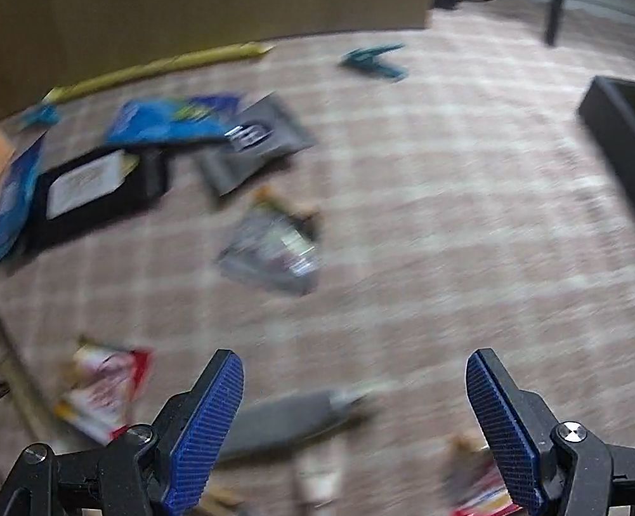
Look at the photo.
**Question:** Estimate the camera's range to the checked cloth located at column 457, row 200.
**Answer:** Maybe 0.247 m.

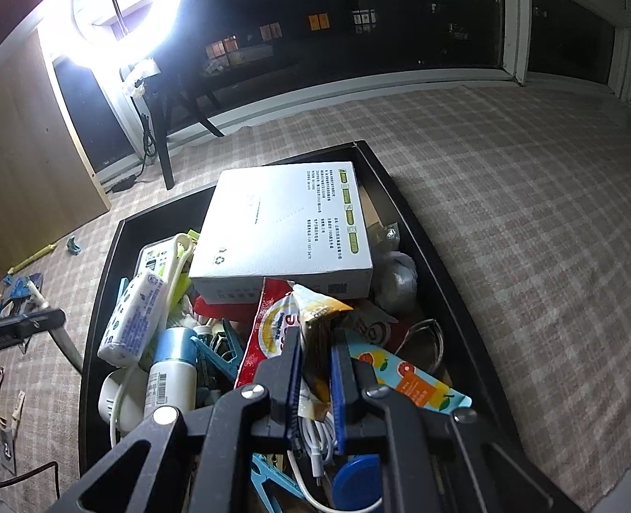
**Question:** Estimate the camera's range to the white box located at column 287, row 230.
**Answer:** Maybe 0.197 m.

